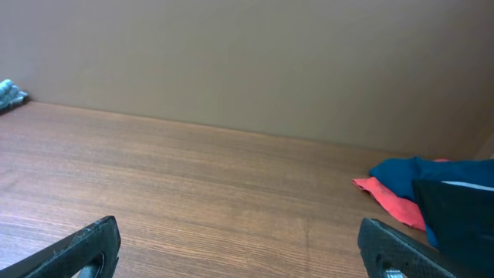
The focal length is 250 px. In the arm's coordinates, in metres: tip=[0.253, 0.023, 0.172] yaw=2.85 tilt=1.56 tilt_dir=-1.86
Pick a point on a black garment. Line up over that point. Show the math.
Black garment: at (457, 207)
Going straight down, the gripper lands: below the image
Gap right in the image ≈ 0.316 m
Gap up in the image ≈ 0.209 m
Image right, in the arm's axes = (cos(yaw), sin(yaw)) = (cos(2.85), sin(2.85)) = (-0.958, 0.287)
Image up, in the arm's axes = (-sin(yaw), cos(yaw)) = (-0.287, -0.958)
Move = gap right × image right + gap up × image up = 0.316 × (-0.958, 0.287) + 0.209 × (-0.287, -0.958) = (-0.363, -0.110) m
Goal = tip + move = (0.253, 0.023) + (-0.363, -0.110) = (-0.110, -0.087) m
Distance to move = √((-0.363)² + (-0.110)²) = 0.379 m
Lined up to begin with (within 0.02 m)? 0.379 ≥ 0.02, so no
